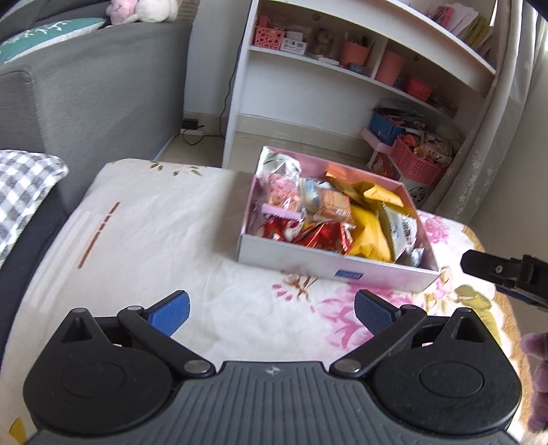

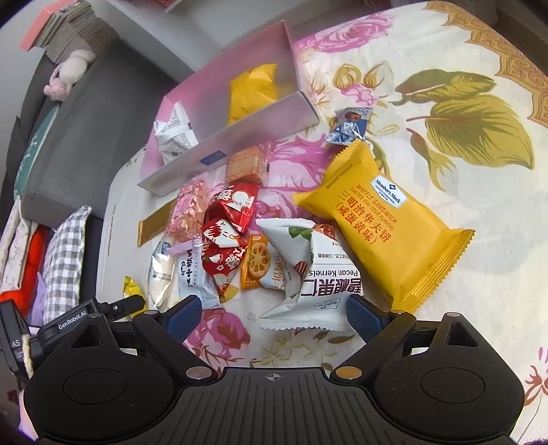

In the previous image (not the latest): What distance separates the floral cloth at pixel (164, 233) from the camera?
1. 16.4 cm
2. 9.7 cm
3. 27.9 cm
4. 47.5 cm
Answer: 3.
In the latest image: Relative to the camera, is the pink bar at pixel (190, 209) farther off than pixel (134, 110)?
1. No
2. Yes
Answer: 1.
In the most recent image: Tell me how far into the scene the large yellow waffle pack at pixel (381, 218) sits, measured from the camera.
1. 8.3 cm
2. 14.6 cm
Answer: 2.
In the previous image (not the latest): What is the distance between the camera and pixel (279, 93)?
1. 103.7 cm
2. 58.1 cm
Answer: 1.
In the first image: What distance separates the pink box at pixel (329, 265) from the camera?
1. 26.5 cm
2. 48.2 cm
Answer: 1.
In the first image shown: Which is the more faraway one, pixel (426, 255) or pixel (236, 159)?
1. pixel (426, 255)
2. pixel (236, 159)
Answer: 2.
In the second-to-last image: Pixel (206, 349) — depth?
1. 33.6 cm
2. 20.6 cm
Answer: 2.
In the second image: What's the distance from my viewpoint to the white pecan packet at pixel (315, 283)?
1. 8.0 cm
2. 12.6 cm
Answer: 2.
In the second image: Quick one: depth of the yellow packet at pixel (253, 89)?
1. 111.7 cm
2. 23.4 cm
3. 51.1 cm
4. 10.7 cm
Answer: 2.
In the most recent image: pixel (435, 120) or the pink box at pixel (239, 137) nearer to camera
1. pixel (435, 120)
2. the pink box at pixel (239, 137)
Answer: 1.
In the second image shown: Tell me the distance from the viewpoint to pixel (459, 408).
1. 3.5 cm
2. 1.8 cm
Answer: 1.
